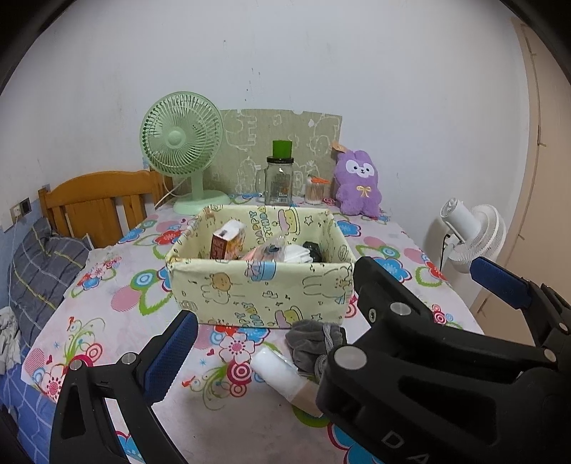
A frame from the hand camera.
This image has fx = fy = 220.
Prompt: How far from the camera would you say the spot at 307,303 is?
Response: 22.6 cm, roughly.

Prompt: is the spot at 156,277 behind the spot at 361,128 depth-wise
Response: no

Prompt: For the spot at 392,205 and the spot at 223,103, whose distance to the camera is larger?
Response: The spot at 392,205 is deeper.

